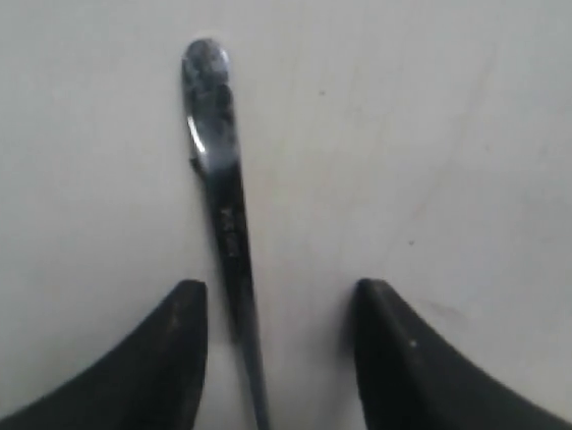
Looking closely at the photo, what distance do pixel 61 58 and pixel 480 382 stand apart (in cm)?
10.1

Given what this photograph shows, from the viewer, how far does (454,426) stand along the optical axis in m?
0.07

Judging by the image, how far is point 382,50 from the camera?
10.7cm

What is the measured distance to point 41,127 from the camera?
11.0 cm

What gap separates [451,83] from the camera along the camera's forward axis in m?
0.11

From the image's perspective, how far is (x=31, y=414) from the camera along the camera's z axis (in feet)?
0.22

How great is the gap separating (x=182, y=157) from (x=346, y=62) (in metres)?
0.04

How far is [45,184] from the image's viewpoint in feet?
0.37

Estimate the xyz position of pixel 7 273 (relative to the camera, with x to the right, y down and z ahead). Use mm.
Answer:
(-65, 14, 120)

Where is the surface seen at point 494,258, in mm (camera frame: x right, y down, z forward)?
(50, 10, 121)

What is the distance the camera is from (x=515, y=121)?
11.2 cm

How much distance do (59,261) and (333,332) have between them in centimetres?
6.7

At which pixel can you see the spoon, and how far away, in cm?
(218, 204), 11.2 cm

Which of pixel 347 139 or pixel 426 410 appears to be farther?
pixel 347 139

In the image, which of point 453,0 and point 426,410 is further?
point 453,0

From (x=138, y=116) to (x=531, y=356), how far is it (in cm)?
11.1

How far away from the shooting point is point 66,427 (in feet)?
0.21
